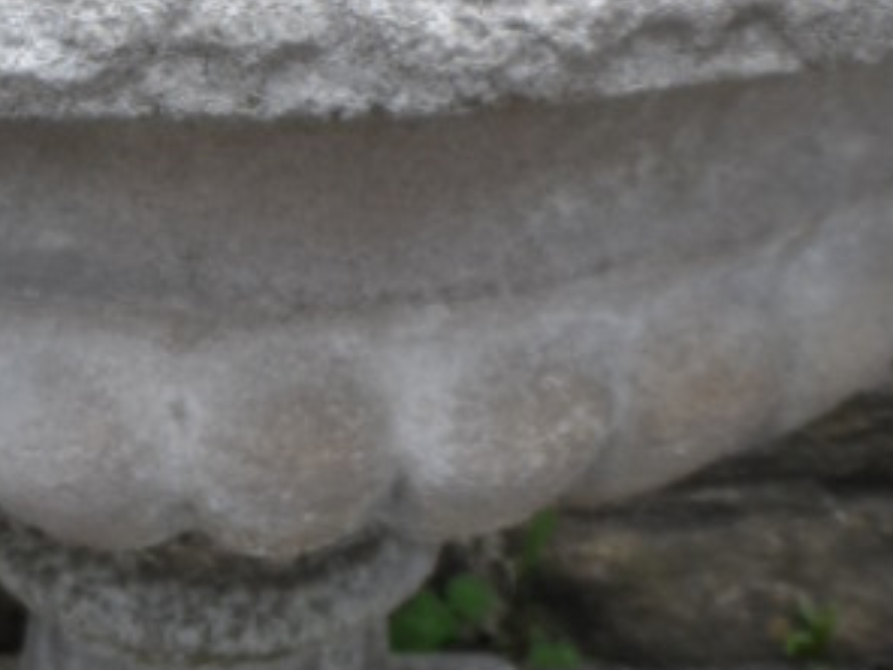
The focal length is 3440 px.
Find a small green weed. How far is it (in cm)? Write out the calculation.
Pixel: (487, 608)
Endpoints: (384, 635), (523, 599)
Size in the image = √((523 - 384)² + (635 - 599)²) = 144 px
Actual size ≈ 6.4 cm
Distance from the camera = focal length × actual size / size in the image = 3440 × 6.4 / 144 = 152.9 cm
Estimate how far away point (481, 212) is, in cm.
93.2
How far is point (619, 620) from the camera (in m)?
1.57
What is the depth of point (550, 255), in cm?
94.3
